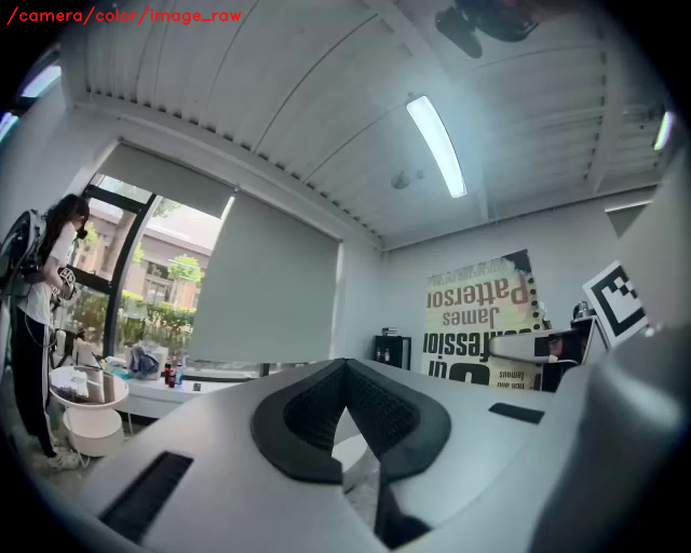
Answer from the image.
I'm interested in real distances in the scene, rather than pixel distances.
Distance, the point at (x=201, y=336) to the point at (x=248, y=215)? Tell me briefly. Around 1.44 m, point to point.
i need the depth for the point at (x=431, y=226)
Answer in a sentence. The depth is 2.62 m.
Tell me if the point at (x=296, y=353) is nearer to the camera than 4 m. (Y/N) Y.
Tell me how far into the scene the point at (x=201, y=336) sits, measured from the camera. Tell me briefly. Close to 1.22 m.
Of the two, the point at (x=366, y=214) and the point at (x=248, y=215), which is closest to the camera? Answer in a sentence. The point at (x=248, y=215) is the nearer one.
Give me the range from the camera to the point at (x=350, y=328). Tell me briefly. About 2.39 m from the camera.
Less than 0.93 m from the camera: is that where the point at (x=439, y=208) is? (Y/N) N.
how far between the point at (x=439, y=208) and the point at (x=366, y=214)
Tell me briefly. Somewhere around 1.17 m.
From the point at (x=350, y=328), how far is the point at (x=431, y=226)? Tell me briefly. About 2.24 m apart.
